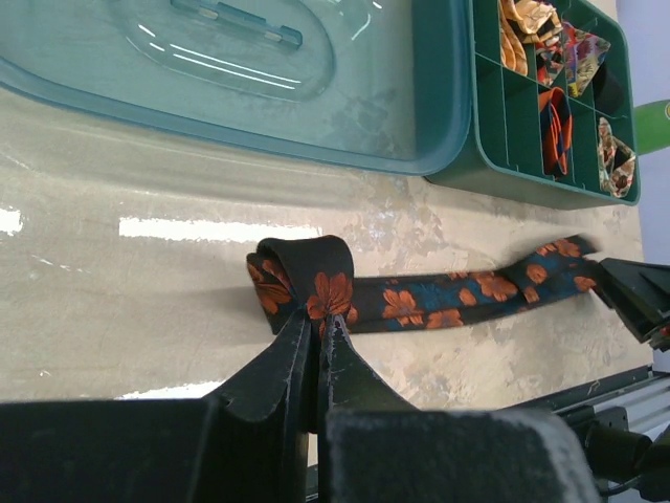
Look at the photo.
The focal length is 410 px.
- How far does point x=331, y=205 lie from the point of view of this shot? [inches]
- It's roughly 14.0 in from the lens.
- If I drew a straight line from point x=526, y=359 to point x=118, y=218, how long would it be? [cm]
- Straight line: 45.1 cm.
